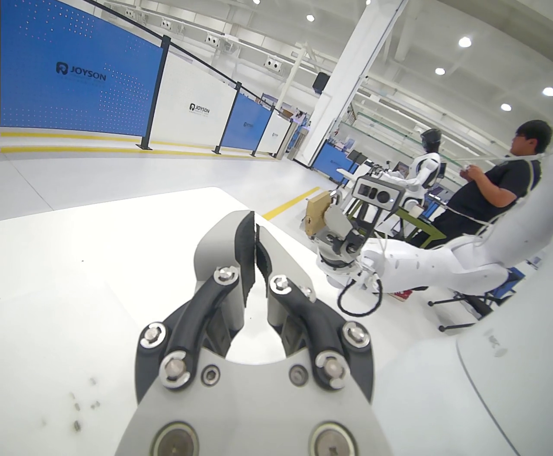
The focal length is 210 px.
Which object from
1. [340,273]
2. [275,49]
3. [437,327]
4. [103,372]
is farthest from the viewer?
[275,49]

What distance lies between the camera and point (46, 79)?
1350 millimetres

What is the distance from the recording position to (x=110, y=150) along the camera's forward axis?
1.915 meters

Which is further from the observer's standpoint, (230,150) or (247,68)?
(247,68)

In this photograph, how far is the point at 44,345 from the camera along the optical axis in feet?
0.751

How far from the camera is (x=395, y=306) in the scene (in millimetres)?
2102

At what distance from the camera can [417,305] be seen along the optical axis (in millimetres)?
2376

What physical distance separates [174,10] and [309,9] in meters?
4.038

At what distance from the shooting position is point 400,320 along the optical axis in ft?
6.290

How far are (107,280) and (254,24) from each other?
7.310m

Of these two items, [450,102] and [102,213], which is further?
[450,102]

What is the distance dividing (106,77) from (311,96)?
17.249 feet

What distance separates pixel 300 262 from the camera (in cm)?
65.3

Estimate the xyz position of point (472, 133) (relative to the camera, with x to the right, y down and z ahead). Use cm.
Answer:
(503.9, -232.3, 454.5)

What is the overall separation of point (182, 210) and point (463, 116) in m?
6.724

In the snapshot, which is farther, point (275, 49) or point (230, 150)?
point (275, 49)

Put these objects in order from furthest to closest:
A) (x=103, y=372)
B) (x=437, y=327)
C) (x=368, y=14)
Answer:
(x=368, y=14) → (x=437, y=327) → (x=103, y=372)

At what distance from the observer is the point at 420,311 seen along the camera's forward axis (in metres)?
2.270

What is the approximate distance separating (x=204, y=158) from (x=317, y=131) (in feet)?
7.215

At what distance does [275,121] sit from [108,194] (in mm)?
4011

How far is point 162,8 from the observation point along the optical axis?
5534mm

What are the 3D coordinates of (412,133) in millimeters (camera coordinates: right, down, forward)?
(4045, -2610, 5338)

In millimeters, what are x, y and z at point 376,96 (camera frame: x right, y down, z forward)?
(3038, -3571, 5291)
